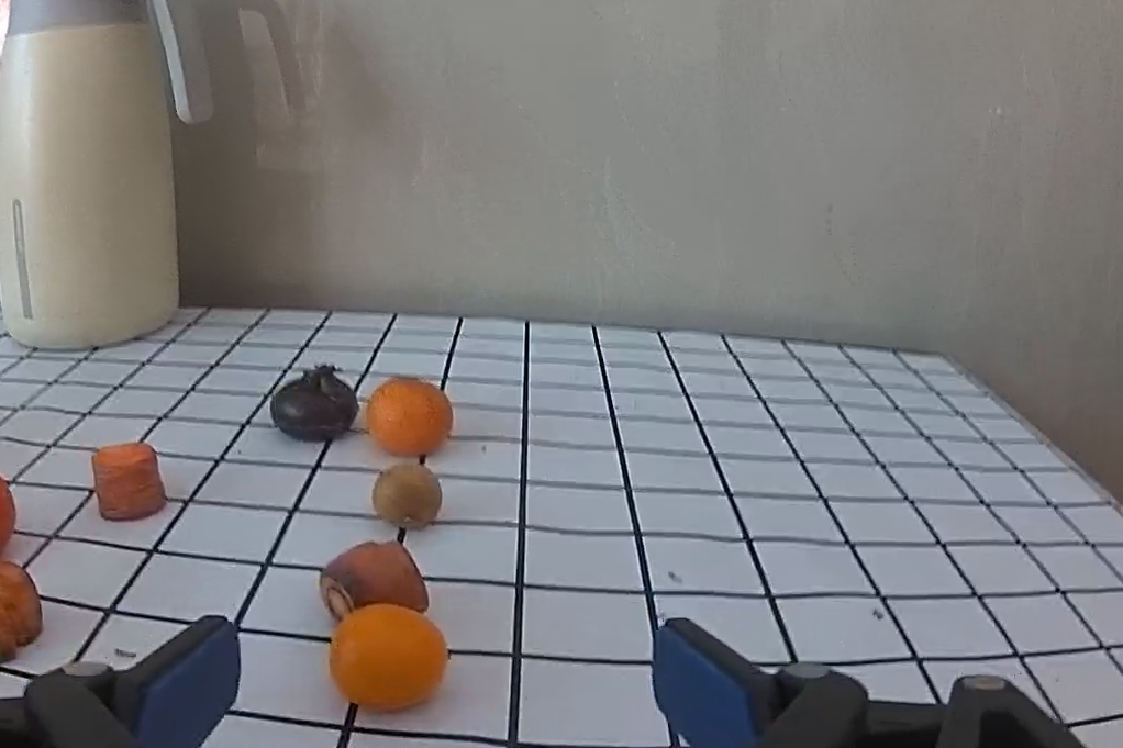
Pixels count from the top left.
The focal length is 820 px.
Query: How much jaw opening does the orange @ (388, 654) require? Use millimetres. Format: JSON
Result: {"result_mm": 33}
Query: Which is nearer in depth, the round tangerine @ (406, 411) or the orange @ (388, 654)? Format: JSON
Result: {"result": "orange"}
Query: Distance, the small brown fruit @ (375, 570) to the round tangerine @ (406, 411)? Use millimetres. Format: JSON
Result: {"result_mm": 131}
